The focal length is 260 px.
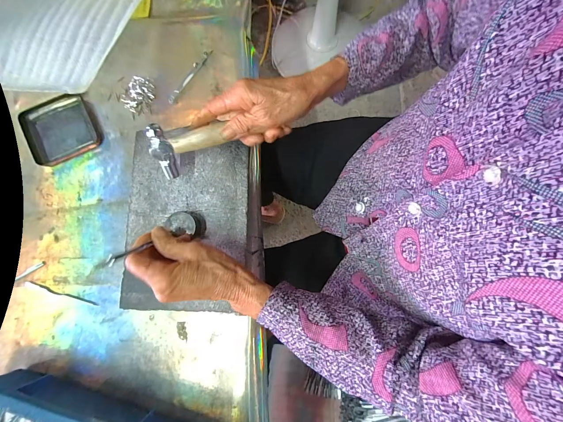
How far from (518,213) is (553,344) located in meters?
0.074

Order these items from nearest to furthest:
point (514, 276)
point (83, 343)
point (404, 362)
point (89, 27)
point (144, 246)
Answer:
point (514, 276)
point (404, 362)
point (144, 246)
point (83, 343)
point (89, 27)

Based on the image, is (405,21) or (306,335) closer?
(306,335)

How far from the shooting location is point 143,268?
0.238 metres

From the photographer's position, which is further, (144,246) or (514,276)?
(144,246)

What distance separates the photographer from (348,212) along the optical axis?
32.3 centimetres

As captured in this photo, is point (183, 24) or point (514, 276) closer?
point (514, 276)

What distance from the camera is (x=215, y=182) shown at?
33.7cm

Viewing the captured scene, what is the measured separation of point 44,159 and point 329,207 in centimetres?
45.6

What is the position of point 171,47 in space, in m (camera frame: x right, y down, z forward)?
(-0.188, -0.280, 0.444)

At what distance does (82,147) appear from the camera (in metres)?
0.417

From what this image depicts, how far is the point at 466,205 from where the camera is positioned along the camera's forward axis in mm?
189

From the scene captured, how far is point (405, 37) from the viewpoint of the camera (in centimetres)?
27.6

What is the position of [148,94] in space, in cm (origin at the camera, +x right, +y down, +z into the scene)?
(-21.8, -19.1, 42.5)

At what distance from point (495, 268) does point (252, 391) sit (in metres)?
0.327

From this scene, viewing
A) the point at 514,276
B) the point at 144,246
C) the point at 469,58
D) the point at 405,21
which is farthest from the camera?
the point at 405,21

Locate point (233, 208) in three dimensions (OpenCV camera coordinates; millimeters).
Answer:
(-60, -4, 330)

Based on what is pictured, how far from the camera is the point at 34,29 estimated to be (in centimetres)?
43.6

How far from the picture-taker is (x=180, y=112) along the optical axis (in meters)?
0.418

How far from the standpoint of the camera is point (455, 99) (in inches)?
8.20

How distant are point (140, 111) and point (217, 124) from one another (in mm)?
211

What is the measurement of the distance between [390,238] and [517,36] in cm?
18.5

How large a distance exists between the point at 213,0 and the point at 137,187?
1.229 ft
